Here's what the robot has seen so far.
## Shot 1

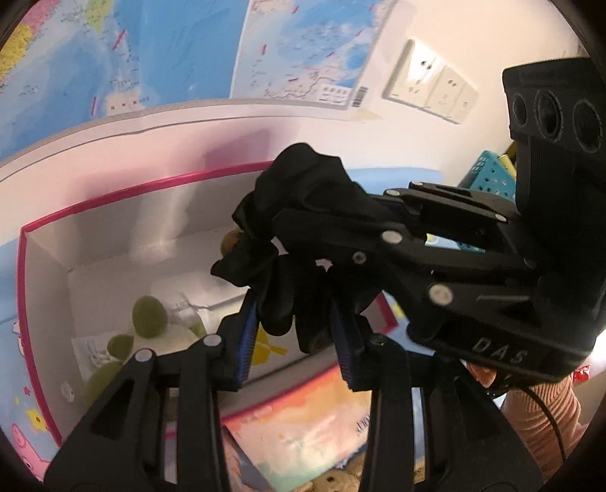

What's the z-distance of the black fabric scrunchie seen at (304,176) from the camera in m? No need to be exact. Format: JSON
{"answer_m": 0.09}
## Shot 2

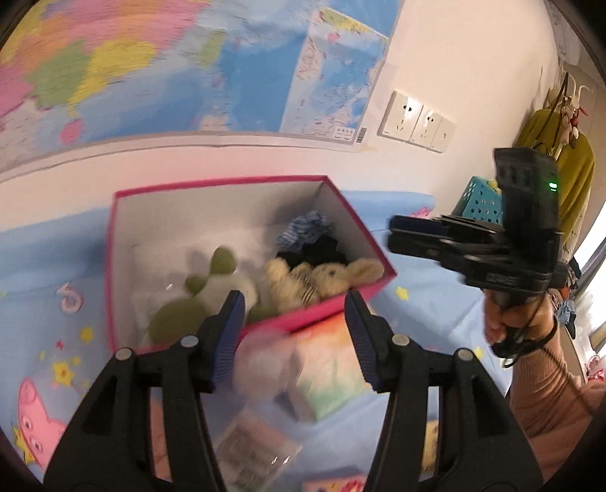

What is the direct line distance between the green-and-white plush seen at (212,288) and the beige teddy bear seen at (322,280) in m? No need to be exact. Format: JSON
{"answer_m": 0.10}
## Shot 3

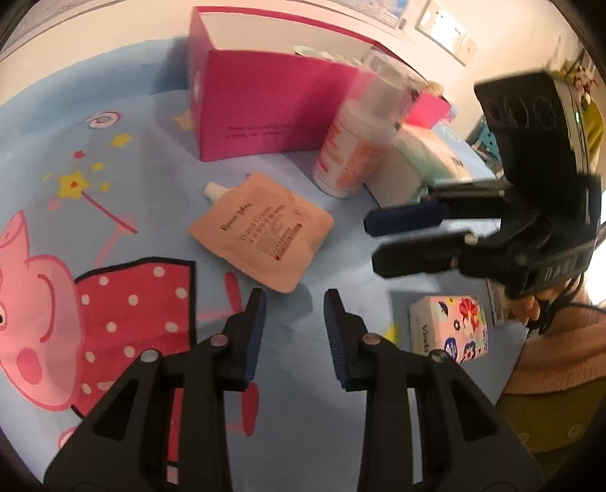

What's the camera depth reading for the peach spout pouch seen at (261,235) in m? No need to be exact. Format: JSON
{"answer_m": 0.14}
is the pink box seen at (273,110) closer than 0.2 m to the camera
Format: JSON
{"answer": true}
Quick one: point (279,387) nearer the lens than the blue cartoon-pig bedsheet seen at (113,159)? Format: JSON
{"answer": true}
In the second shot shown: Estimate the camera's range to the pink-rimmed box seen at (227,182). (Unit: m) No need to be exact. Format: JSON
{"answer_m": 0.26}
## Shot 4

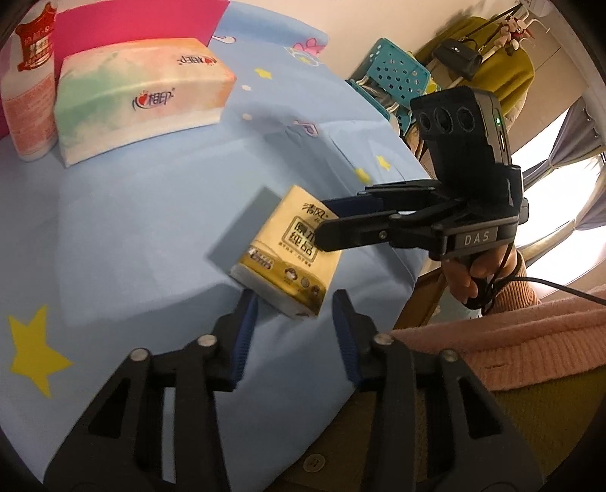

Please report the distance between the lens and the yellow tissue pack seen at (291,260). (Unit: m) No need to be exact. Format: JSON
{"answer_m": 0.13}
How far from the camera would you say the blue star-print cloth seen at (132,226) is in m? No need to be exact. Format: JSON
{"answer_m": 0.11}
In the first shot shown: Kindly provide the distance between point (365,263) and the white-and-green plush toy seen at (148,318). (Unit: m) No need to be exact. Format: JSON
{"answer_m": 0.14}
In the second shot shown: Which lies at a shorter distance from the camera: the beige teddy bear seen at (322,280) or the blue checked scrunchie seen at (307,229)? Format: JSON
{"answer": "beige teddy bear"}
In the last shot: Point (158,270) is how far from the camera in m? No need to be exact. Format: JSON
{"answer_m": 0.11}
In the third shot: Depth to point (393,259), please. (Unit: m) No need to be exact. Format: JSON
{"answer_m": 0.10}
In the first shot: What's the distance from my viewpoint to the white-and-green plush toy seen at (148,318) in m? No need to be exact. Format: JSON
{"answer_m": 0.13}
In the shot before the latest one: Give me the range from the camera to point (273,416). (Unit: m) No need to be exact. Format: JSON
{"answer_m": 0.09}
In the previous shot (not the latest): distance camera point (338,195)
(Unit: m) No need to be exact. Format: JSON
{"answer_m": 0.19}
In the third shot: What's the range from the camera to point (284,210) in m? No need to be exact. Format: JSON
{"answer_m": 0.15}
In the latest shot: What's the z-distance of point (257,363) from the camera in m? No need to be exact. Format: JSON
{"answer_m": 0.11}
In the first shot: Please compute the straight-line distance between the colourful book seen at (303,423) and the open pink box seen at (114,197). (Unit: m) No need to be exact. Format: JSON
{"answer_m": 0.22}
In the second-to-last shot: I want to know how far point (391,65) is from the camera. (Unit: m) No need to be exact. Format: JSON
{"answer_m": 0.10}
